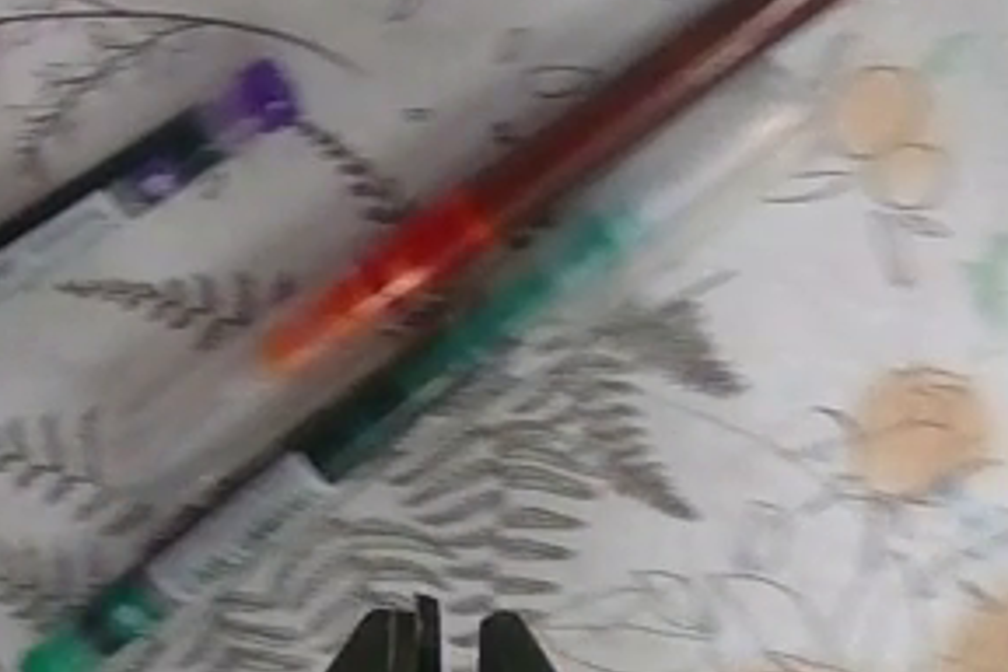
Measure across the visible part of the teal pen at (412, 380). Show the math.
Actual size ≈ 14.0 cm
Edges: (22, 667), (795, 99)
Size in pixels = √((795 - 22)² + (667 - 99)²) = 959 px
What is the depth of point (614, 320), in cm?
21.0
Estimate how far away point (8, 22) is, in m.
0.213
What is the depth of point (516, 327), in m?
0.207
